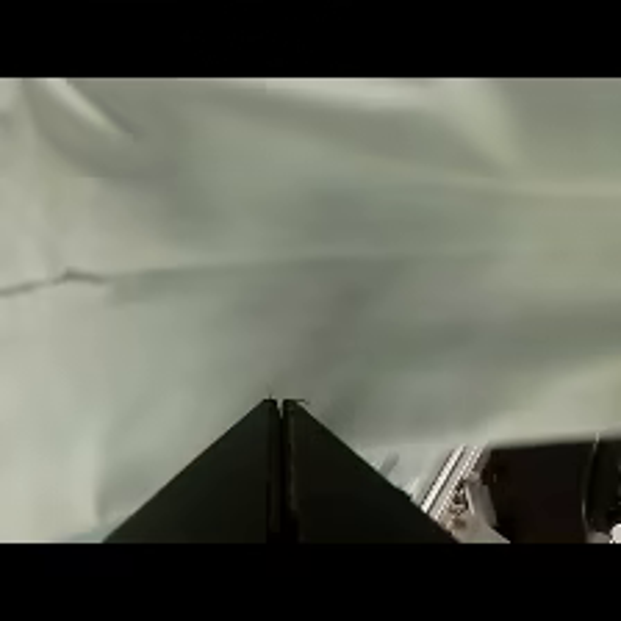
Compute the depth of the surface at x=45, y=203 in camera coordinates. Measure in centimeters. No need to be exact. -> 23cm
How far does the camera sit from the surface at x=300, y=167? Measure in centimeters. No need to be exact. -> 31cm
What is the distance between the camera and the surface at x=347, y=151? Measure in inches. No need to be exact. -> 13in
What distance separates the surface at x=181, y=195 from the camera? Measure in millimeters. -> 266mm
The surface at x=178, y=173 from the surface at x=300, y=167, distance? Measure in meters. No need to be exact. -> 0.07m
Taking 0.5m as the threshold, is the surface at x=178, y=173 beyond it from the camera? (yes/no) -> No
